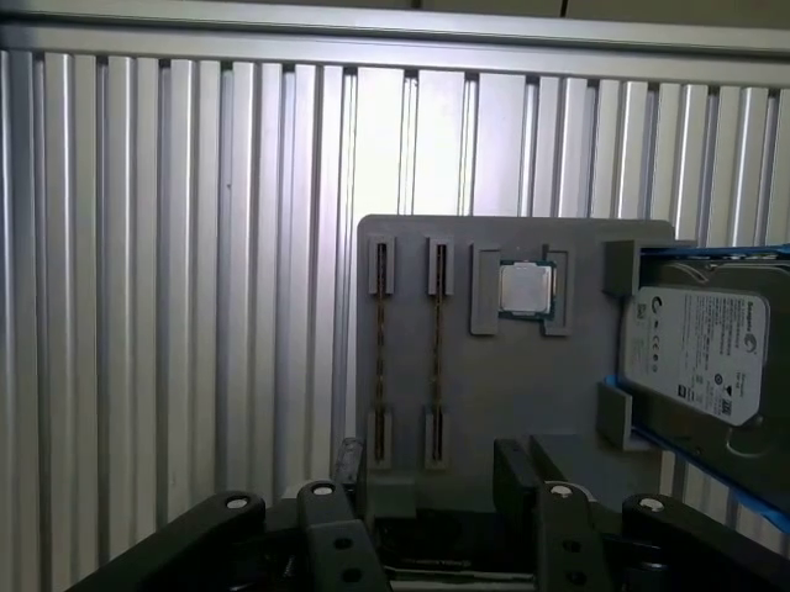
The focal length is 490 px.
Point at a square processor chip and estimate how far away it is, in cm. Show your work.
Position in the image: (525, 290)
Opposite edges: (525, 262), (525, 316)
Size in pixels = 316 - 262 = 54 px
Physical size ≈ 3.4 cm
Depth = focal length × physical size / size in pixels = 490 × 3.4 / 54 = 30.9 cm
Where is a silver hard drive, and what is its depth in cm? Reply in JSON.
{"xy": [704, 358], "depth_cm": 23.2}
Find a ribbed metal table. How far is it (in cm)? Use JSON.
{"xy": [187, 310], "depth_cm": 32.2}
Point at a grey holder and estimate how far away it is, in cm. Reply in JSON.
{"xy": [519, 395], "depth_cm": 31.9}
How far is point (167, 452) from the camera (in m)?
0.329
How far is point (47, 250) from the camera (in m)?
0.319
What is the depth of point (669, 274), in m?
0.260
